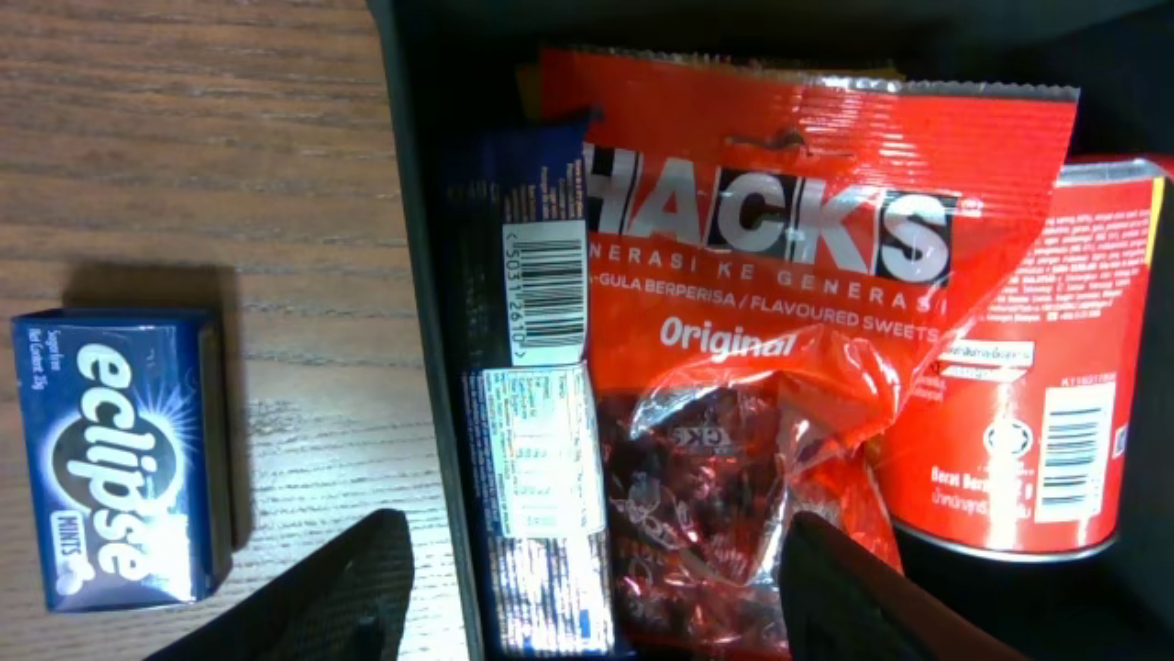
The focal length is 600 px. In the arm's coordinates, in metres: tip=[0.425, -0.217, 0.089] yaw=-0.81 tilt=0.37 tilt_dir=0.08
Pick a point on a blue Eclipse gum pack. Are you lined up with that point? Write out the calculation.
Blue Eclipse gum pack: pixel (120, 379)
Spot straight below the gripper: (544, 452)
Offset right in the picture ≈ -0.099 m
Offset up in the picture ≈ 0.012 m
Picture right, in the arm's axes = (cos(yaw), sin(yaw)) = (cos(-0.81), sin(-0.81)) = (0.689, -0.724)
Picture up, in the arm's axes = (-sin(yaw), cos(yaw)) = (0.724, 0.689)
Move = offset right · picture right + offset up · picture up = -0.099 · (0.689, -0.724) + 0.012 · (0.724, 0.689) = (-0.060, 0.080) m
New position = tip + move = (0.425, -0.217) + (-0.060, 0.080) = (0.365, -0.137) m
Distance to move = √((-0.060)² + 0.080²) = 0.100 m
Lined up (within 0.02 m)? 0.100 ≥ 0.02, so no
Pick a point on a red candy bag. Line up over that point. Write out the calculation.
Red candy bag: pixel (817, 204)
Spot straight below the gripper: (544, 452)
Offset right in the picture ≈ 0.060 m
Offset up in the picture ≈ 0.056 m
Picture right, in the arm's axes = (cos(yaw), sin(yaw)) = (cos(-0.81), sin(-0.81)) = (0.689, -0.724)
Picture up, in the arm's axes = (-sin(yaw), cos(yaw)) = (0.724, 0.689)
Move = offset right · picture right + offset up · picture up = 0.060 · (0.689, -0.724) + 0.056 · (0.724, 0.689) = (0.082, -0.005) m
New position = tip + move = (0.425, -0.217) + (0.082, -0.005) = (0.507, -0.222) m
Distance to move = √(0.082² + (-0.005)²) = 0.082 m
Already lined up (within 0.02 m)? 0.082 ≥ 0.02, so no
